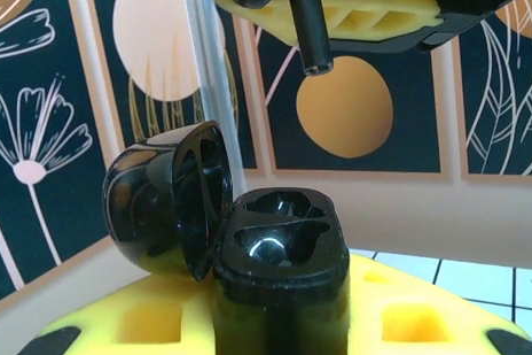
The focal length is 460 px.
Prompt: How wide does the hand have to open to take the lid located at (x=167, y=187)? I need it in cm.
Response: Around 2.3 cm, I'd say.

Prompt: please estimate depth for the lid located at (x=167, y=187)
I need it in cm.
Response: About 7.0 cm.

